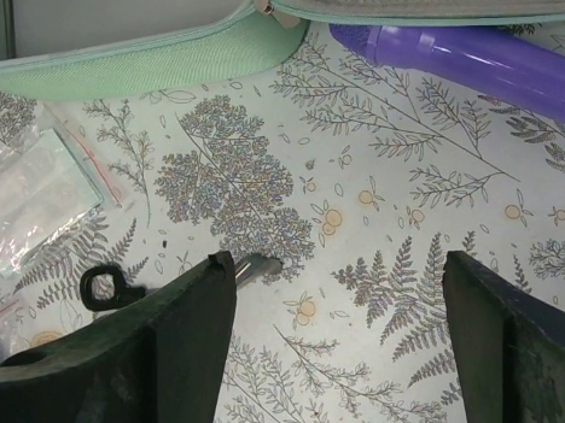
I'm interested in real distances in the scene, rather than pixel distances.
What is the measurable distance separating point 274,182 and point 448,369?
6.24 inches

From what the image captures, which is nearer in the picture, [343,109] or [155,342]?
[155,342]

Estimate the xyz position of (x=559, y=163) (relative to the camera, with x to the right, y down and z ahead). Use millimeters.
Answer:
(162, -28, 288)

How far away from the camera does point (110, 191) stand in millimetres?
376

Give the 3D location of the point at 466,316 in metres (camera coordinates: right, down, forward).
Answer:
(0.042, 0.024, 0.116)

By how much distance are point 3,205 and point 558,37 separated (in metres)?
0.38

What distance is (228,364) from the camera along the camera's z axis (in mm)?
351

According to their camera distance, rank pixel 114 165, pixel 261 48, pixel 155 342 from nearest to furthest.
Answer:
pixel 155 342
pixel 261 48
pixel 114 165

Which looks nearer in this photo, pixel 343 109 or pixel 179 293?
pixel 179 293

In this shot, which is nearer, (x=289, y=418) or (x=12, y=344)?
(x=289, y=418)

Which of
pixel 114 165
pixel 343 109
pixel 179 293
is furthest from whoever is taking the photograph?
pixel 114 165

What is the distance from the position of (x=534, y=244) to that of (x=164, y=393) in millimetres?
261

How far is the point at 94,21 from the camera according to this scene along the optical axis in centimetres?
36.8

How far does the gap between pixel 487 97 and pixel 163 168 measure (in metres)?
0.22

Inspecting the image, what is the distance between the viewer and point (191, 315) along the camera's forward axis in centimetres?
10.9

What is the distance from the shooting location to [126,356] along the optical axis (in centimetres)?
8.0

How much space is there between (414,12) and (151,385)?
22.0 cm

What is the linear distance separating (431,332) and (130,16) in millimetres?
285

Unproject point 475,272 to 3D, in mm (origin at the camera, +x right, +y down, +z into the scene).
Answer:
(44, 14, 116)

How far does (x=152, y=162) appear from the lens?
1.202ft

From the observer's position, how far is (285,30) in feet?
0.98

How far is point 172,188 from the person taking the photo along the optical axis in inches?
14.27

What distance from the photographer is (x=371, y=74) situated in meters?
0.32
